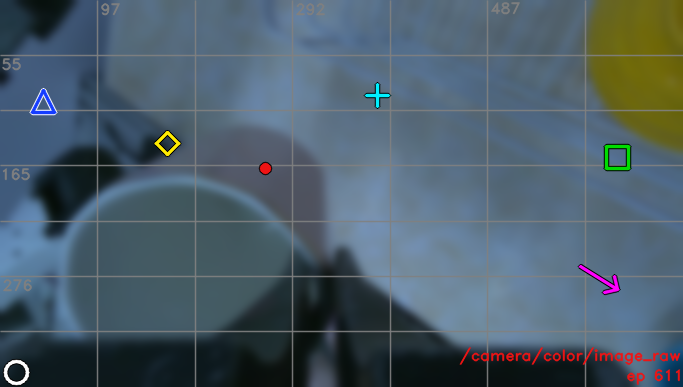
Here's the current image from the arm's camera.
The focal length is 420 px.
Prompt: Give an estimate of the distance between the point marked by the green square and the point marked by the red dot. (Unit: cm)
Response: 21.2 cm.

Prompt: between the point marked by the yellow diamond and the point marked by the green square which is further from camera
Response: The point marked by the yellow diamond.

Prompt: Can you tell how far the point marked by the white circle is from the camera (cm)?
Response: 3.1 cm.

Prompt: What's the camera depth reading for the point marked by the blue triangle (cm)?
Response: 62.5 cm.

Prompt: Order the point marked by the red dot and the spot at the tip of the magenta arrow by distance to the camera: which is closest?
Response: The point marked by the red dot.

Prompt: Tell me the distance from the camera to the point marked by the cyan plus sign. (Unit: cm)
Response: 34.0 cm.

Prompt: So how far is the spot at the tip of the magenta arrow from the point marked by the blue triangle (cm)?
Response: 74.8 cm.

